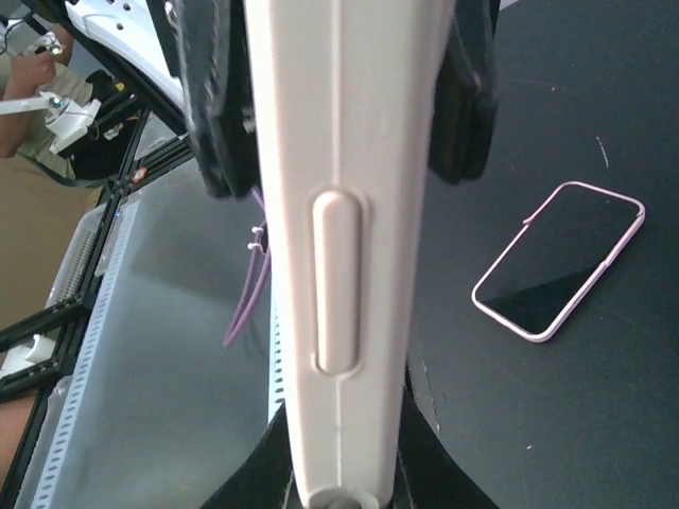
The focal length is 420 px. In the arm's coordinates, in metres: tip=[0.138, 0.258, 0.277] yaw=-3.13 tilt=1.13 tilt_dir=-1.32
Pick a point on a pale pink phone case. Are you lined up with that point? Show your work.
Pale pink phone case: pixel (538, 338)
Spot straight below the gripper: (516, 504)
Offset right in the image ≈ 0.043 m
Offset up in the image ≈ 0.113 m
Image right, in the arm's axes = (cos(yaw), sin(yaw)) = (cos(-3.13), sin(-3.13)) = (-1.000, -0.012)
Image up, in the arm's axes = (-sin(yaw), cos(yaw)) = (0.012, -1.000)
Move = offset right * image right + offset up * image up = 0.043 * (-1.000, -0.012) + 0.113 * (0.012, -1.000) = (-0.042, -0.114) m
Target = tip + move = (0.138, 0.258) + (-0.042, -0.114) = (0.096, 0.144) m
Distance to move = sqrt((-0.042)^2 + (-0.114)^2) = 0.121 m
Lined up (within 0.02 m)? 0.121 >= 0.02, so no
